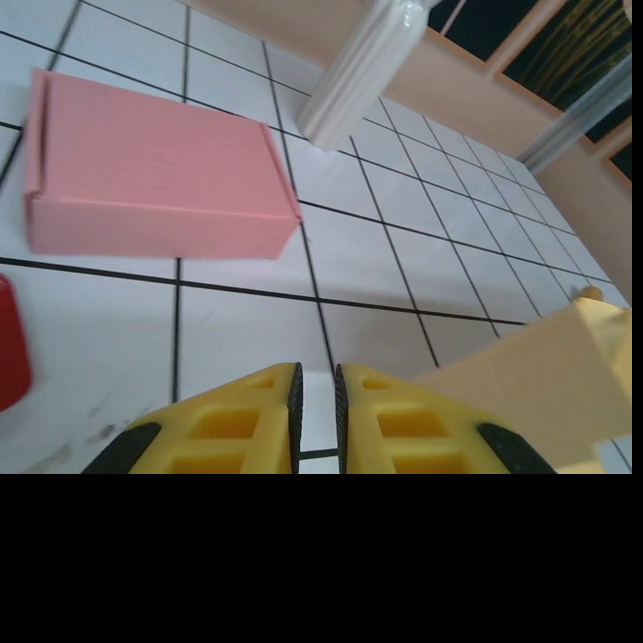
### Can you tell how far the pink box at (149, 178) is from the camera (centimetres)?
21.9 centimeters

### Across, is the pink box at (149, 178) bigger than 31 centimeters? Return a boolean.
False

